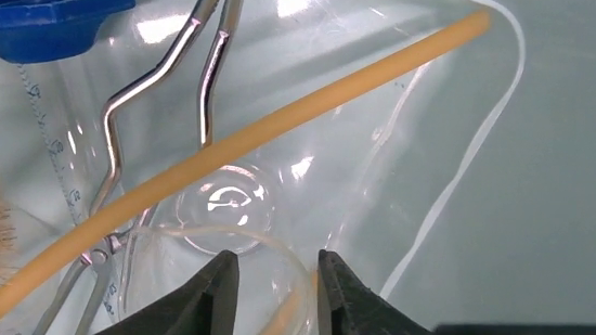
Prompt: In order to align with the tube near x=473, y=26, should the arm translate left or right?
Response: right

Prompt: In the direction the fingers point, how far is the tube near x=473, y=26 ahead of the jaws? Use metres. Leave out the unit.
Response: 0.055

